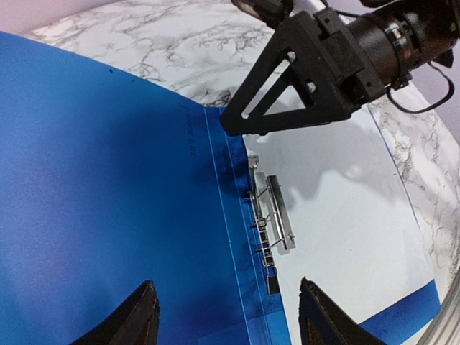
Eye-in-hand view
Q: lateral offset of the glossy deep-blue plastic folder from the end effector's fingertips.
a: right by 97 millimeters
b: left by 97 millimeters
b
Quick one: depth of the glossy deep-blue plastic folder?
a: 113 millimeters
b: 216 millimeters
b
